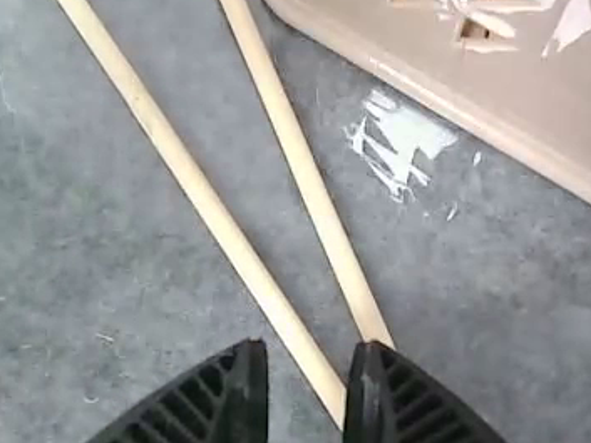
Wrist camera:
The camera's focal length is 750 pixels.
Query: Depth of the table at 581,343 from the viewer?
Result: about 6.4 inches
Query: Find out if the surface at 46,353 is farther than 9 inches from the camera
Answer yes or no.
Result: no
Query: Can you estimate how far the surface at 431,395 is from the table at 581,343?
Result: about 2.5 inches
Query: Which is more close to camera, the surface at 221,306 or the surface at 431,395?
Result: the surface at 431,395
